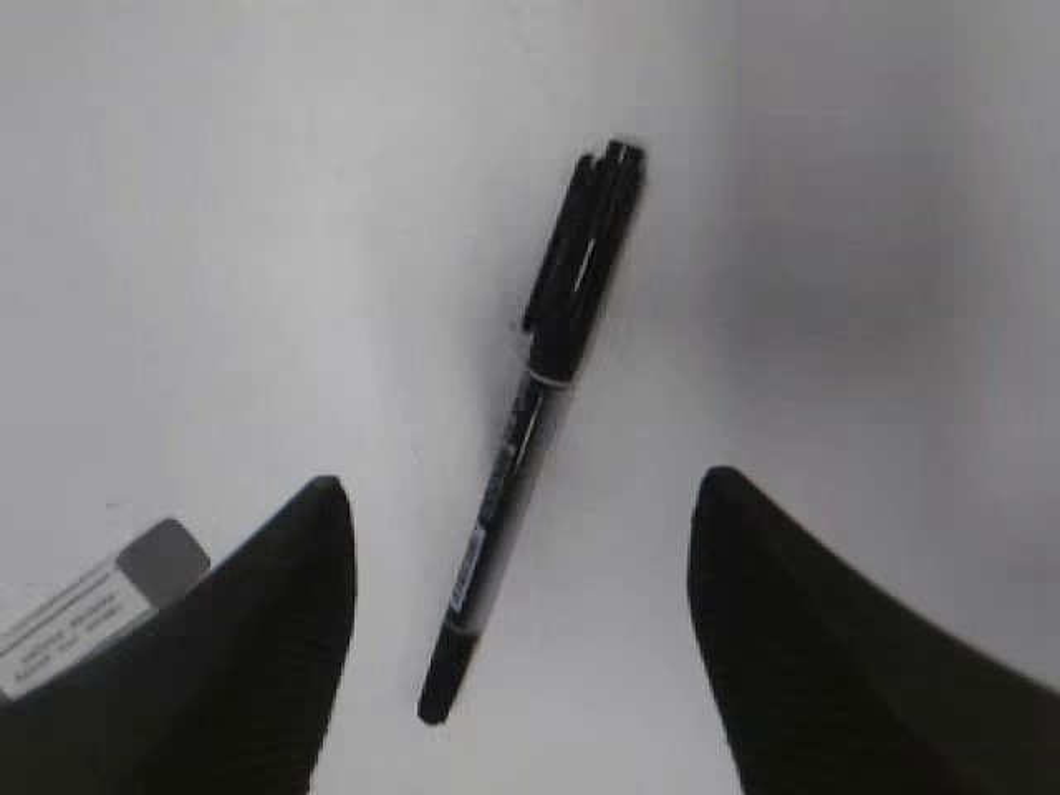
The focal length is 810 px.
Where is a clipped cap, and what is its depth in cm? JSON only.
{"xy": [577, 298], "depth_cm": 16.4}
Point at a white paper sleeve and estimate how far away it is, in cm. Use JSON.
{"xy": [101, 600], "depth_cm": 18.1}
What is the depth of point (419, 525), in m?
0.188
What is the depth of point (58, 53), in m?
0.162
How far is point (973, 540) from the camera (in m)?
0.187
